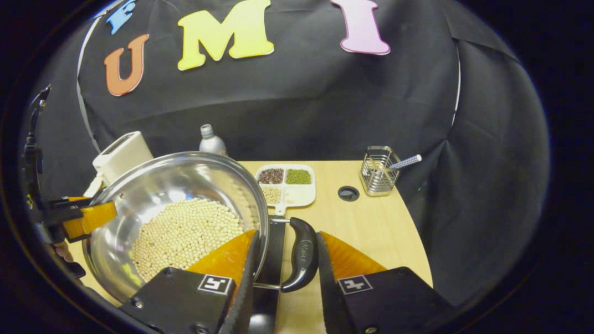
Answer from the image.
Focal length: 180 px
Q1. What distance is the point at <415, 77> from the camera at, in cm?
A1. 45.6 cm

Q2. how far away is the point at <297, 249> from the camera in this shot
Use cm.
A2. 12.9 cm

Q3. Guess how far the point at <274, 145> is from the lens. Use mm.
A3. 665 mm

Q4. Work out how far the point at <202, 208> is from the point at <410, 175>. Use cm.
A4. 84.3 cm

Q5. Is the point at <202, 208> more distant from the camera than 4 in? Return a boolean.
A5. true

